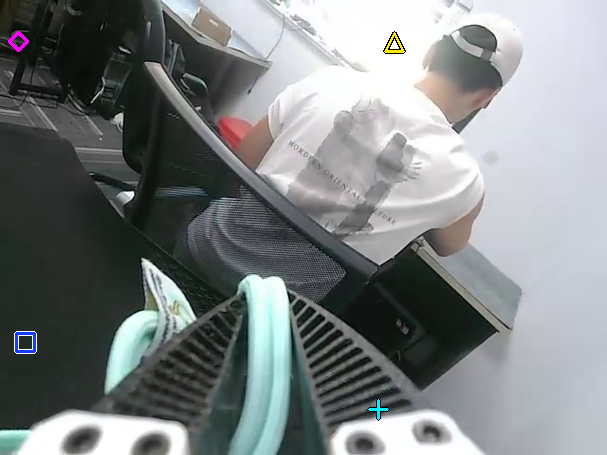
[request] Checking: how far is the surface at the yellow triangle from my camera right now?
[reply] 191.1 cm
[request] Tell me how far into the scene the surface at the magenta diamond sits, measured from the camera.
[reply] 201.8 cm
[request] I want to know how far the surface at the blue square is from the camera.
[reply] 43.7 cm
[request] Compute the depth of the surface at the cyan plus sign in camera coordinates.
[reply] 8.8 cm
